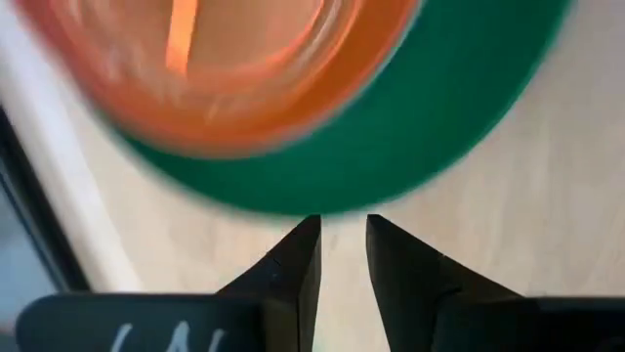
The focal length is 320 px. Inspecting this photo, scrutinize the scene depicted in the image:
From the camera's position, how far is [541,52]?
0.384ft

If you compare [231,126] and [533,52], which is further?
[231,126]

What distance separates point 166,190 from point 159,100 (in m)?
0.100

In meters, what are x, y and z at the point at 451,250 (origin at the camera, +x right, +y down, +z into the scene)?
(0.088, 0.046, 0.202)

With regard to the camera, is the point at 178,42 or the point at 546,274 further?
the point at 546,274

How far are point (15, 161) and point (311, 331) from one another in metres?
0.317

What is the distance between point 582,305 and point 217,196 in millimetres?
160

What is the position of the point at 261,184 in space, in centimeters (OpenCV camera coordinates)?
(-3.0, 0.3, 17.6)

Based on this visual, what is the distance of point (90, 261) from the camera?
29.8 centimetres

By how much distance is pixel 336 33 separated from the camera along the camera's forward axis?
13.1 cm

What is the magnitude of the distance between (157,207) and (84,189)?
0.073 metres

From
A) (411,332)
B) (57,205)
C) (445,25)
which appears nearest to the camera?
(411,332)

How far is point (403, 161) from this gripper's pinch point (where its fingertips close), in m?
0.067

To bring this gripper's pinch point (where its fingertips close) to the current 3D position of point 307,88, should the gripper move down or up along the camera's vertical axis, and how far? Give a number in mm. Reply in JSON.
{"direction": "up", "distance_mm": 59}

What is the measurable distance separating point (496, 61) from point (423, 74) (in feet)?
0.106

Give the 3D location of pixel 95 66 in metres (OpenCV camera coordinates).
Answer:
(-0.114, -0.058, 0.163)

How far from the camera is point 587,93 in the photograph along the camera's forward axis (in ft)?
0.507

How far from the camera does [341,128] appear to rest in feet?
0.571

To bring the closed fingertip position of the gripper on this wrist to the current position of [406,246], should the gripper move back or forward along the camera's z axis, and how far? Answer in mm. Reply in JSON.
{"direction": "back", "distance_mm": 30}

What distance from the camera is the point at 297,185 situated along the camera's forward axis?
0.176 m

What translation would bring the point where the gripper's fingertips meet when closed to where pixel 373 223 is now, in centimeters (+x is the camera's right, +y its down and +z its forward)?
(0.8, -0.5, -0.9)

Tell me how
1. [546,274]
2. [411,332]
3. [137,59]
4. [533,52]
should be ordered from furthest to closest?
1. [546,274]
2. [137,59]
3. [533,52]
4. [411,332]

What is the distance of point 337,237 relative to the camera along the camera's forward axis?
0.222m

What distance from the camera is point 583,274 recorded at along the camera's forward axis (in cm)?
18.5

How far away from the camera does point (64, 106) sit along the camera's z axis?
0.243 meters

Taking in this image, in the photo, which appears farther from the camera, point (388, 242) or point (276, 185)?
point (276, 185)

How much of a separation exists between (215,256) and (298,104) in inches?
6.67
